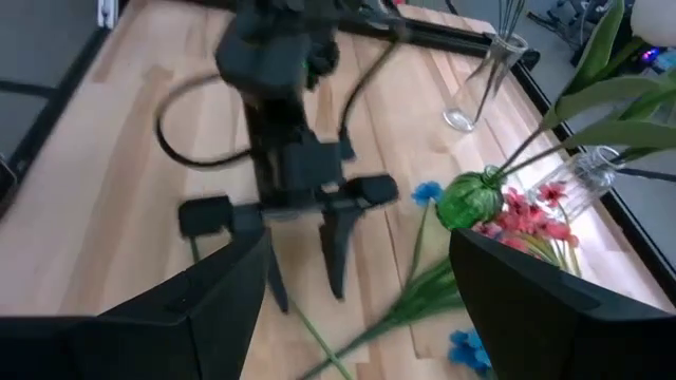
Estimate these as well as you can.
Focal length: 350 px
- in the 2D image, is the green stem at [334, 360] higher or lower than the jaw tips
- Lower.
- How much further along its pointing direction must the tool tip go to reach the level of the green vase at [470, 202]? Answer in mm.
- 251 millimeters.
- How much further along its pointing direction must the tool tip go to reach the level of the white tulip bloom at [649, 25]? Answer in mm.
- 81 millimeters.
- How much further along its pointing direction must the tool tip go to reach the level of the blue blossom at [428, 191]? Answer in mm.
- 276 millimeters.
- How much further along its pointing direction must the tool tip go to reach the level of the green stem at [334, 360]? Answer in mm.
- 123 millimeters.
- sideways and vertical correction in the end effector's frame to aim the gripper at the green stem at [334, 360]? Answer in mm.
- Left 12 millimeters / down 183 millimeters.
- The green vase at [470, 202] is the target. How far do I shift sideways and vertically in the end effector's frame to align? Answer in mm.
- Right 136 millimeters / down 93 millimeters.
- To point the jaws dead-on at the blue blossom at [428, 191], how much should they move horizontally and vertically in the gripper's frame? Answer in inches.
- Right 3.8 inches / down 3.5 inches.
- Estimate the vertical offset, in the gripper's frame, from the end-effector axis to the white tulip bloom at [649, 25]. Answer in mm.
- Up 70 millimeters.
